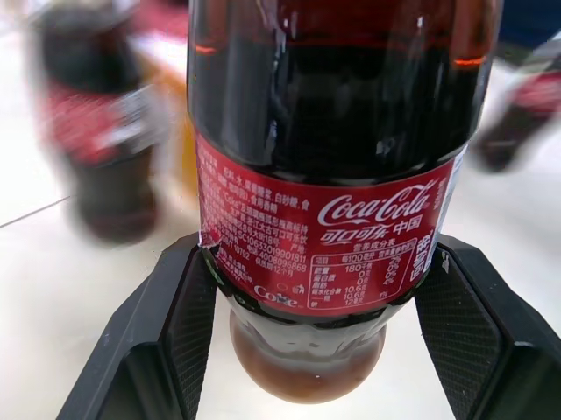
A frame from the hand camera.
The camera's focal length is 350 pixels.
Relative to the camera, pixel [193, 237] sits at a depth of 8.4 cm.
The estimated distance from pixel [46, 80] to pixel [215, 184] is 14.0 cm.
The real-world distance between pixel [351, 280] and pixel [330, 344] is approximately 2.2 cm.
